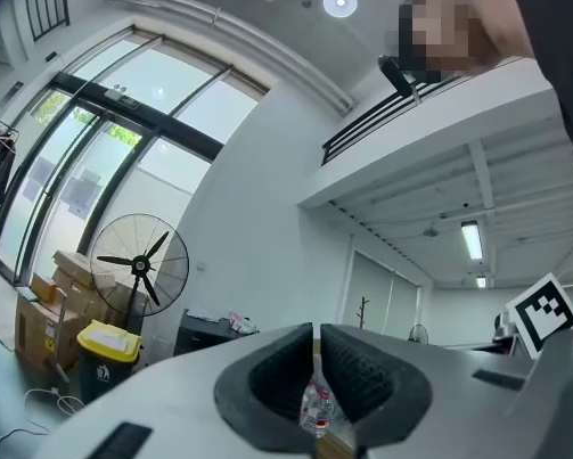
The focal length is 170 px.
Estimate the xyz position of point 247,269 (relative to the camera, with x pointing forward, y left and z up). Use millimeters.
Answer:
(2033, 468, -473)

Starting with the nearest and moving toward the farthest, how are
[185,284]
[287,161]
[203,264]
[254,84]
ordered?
[185,284]
[203,264]
[287,161]
[254,84]

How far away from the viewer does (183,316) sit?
46.02 inches

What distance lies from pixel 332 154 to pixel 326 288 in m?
2.23

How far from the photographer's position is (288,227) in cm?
239.1

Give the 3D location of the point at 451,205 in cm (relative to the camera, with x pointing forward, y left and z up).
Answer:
(167.8, -220.1, 35.5)

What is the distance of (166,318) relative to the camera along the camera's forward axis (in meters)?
1.52

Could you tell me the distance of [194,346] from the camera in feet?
3.00

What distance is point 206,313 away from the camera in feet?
4.38

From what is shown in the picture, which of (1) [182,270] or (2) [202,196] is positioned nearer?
(1) [182,270]

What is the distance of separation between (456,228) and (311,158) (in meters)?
2.73

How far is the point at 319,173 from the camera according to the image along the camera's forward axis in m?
2.24

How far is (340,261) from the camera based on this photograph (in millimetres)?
2727

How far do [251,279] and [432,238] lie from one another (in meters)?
3.21

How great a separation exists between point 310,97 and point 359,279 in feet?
12.80

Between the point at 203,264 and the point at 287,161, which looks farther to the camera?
the point at 287,161

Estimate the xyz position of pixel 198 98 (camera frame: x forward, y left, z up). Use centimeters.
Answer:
(246.2, 156.4, 221.7)

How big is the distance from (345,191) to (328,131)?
2060mm

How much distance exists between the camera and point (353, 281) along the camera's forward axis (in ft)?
9.47

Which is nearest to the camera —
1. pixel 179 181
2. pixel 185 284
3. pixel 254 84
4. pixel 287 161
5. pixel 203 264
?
pixel 185 284

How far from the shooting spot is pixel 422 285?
163.24 inches

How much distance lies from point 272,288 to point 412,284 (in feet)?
14.44

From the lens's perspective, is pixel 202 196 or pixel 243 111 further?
pixel 243 111
